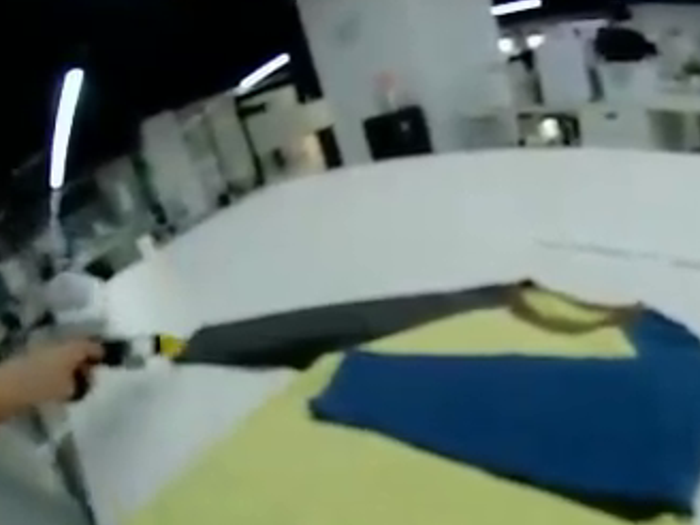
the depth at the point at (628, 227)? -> Around 50.6 cm.
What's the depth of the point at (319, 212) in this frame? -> Its depth is about 109.3 cm.
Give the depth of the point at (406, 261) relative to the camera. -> 60.2 cm, roughly.
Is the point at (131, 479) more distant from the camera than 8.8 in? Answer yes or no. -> Yes.
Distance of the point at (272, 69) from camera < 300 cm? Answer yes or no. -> No.
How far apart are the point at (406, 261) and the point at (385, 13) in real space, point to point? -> Looks like 293.5 cm.
